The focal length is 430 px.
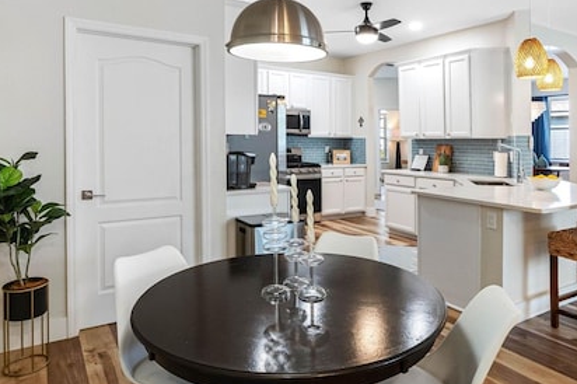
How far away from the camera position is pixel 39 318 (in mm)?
2941

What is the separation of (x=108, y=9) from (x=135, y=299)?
206cm

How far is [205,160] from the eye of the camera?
11.2 feet

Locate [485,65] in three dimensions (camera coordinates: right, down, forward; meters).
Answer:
(2.38, -1.53, 5.02)

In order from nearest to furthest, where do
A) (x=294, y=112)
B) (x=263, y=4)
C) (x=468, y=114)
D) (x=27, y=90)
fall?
(x=263, y=4) → (x=27, y=90) → (x=468, y=114) → (x=294, y=112)

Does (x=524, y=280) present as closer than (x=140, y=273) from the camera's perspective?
No

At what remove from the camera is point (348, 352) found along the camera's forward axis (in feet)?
4.03

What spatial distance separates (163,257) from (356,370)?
1.37 meters

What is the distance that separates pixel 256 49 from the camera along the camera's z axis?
198cm

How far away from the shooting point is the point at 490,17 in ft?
15.9

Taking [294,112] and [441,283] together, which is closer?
[441,283]

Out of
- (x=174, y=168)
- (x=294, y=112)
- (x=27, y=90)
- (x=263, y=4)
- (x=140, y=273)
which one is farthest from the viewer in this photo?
(x=294, y=112)

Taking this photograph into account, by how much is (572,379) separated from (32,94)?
3624mm

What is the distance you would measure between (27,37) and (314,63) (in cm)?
506

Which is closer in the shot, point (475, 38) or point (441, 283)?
point (441, 283)

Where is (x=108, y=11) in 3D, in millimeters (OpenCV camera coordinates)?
(-1240, -1251, 2988)

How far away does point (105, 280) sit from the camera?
3.22 meters

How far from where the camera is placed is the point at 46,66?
2.83 m

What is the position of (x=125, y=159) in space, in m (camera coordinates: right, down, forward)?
(-1.17, -0.25, 3.19)

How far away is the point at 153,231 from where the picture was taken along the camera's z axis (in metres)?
3.35

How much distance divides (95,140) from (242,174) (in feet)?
4.74

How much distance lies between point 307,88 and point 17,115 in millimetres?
4776

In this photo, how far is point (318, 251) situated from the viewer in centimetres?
251
